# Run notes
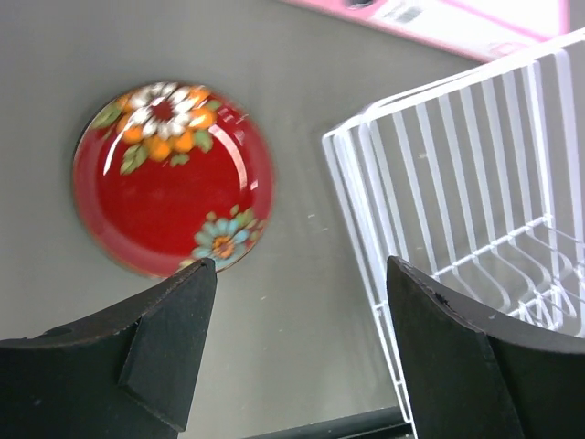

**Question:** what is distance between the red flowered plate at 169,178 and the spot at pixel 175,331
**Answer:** 213 mm

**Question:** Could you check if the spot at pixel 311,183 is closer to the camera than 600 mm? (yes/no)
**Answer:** yes

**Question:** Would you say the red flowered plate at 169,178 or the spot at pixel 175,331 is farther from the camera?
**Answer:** the red flowered plate at 169,178

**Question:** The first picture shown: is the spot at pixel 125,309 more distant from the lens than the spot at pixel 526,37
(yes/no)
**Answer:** no

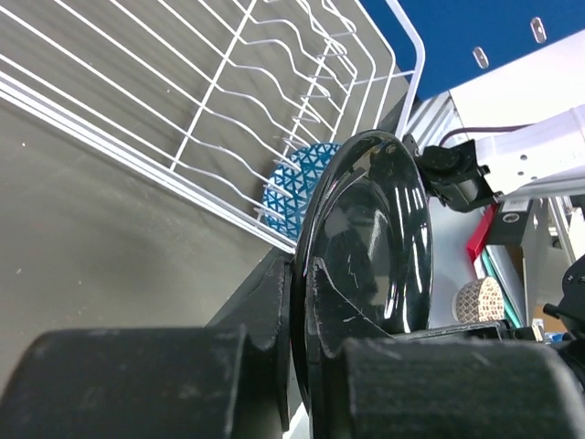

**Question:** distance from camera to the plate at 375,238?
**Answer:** 202 mm

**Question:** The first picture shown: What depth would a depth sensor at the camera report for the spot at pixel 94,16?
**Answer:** 266 mm

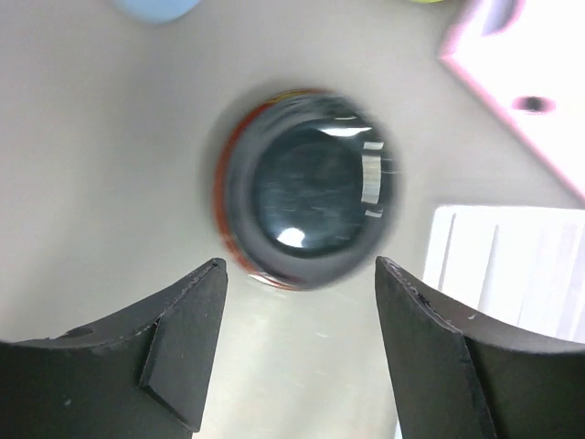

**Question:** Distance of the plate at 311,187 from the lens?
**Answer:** 293 mm

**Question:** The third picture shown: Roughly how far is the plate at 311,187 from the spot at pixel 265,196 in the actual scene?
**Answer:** 40 mm

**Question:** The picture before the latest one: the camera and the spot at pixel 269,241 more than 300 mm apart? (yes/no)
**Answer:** yes

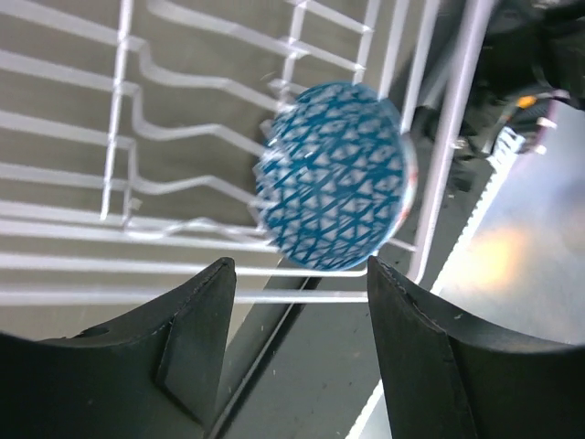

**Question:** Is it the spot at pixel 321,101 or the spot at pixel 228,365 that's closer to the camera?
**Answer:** the spot at pixel 321,101

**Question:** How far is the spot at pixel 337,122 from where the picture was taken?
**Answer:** 217 mm

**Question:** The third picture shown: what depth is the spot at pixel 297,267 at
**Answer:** 294 mm

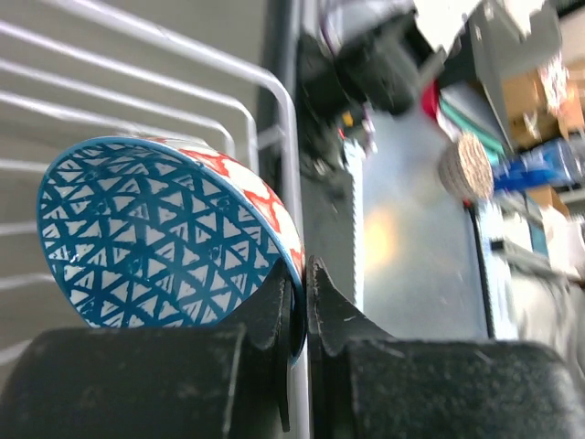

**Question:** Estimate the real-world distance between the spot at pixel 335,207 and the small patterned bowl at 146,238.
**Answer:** 280 mm

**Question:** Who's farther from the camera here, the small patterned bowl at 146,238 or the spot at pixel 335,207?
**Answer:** the spot at pixel 335,207

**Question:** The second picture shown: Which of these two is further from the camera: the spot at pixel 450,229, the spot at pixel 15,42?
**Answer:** the spot at pixel 450,229

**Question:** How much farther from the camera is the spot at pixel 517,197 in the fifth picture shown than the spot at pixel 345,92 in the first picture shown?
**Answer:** 552 mm

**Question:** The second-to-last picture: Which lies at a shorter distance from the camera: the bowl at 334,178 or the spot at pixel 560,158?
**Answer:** the bowl at 334,178

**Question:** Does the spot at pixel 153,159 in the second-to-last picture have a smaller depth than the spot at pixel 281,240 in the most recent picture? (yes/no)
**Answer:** no

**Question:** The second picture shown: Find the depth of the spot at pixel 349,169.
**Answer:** 171 mm

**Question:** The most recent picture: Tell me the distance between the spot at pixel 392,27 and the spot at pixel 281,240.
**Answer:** 292 mm

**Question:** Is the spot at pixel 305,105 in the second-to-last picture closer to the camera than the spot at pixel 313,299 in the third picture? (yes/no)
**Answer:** yes

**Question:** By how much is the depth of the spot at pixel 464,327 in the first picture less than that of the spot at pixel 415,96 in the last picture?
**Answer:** 268 mm

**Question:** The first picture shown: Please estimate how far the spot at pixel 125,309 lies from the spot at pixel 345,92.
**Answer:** 319 mm

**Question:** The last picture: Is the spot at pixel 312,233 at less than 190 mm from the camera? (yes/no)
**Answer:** no

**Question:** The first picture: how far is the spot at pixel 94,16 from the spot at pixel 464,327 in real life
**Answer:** 320 mm

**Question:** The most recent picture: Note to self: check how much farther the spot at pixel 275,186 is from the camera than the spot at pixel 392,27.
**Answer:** 66 mm

